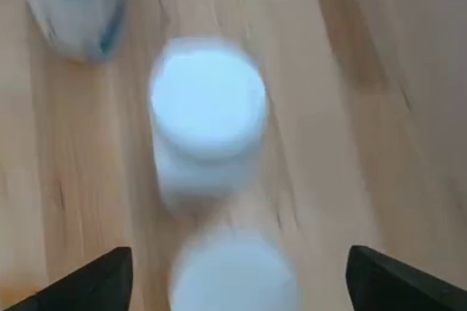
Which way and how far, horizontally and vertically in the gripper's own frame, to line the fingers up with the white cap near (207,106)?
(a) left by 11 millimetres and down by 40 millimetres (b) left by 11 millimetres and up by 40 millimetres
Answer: b
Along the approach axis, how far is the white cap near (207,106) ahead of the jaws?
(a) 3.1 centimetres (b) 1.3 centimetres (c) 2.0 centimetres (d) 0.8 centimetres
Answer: a
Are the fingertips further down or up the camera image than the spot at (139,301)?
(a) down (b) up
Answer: b
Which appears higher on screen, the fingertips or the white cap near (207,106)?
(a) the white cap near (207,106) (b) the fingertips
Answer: a
